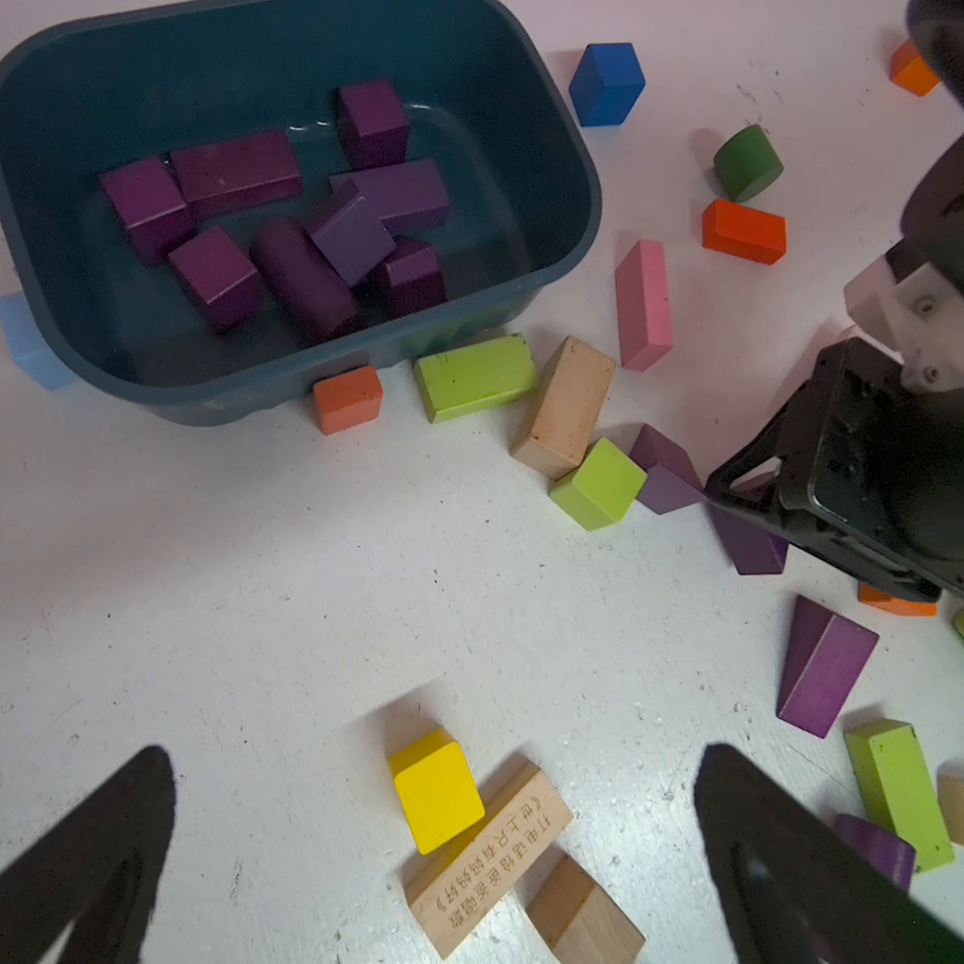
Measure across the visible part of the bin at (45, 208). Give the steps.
Real size ≈ 24.7 cm
Edges: (15, 266), (556, 86)
Apparent size = √((556 - 15)² + (266 - 86)²) = 570 px
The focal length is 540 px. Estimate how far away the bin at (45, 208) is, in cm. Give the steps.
Distance from the camera = focal length · real size / apparent size = 540 · 24.7 / 570 = 23.4 cm
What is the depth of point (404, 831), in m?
0.233
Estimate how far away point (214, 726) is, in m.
0.229
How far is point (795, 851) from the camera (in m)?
0.071
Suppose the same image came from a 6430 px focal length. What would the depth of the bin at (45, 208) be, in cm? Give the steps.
Distance from the camera = focal length · real size / apparent size = 6430 · 24.7 / 570 = 278.6 cm
